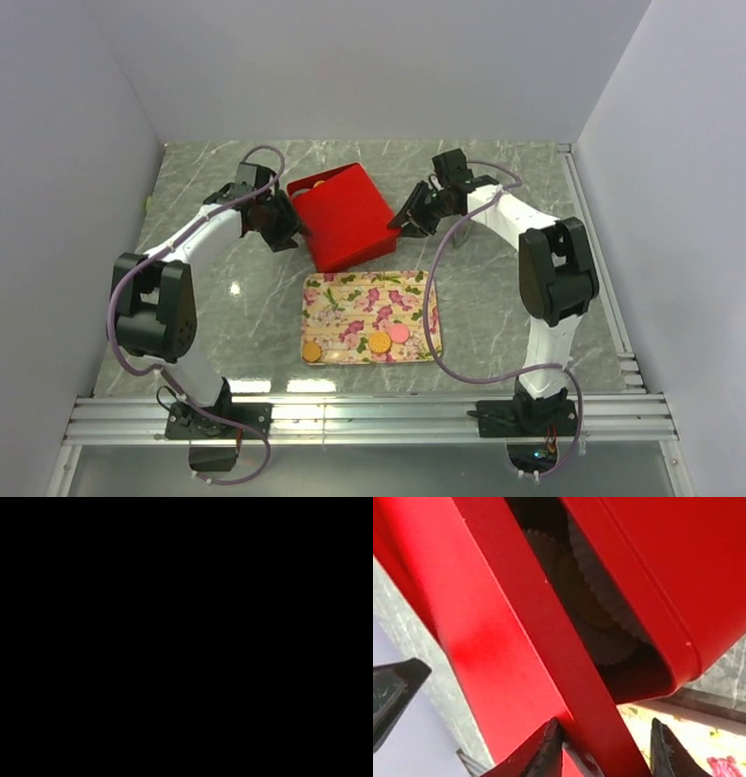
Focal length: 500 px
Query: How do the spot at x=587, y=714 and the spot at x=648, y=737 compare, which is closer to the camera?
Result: spot at x=587, y=714
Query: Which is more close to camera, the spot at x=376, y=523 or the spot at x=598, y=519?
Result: spot at x=598, y=519
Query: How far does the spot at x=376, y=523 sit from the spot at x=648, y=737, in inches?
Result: 7.6
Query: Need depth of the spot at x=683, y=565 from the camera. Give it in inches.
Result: 5.4
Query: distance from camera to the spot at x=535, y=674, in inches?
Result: 5.4
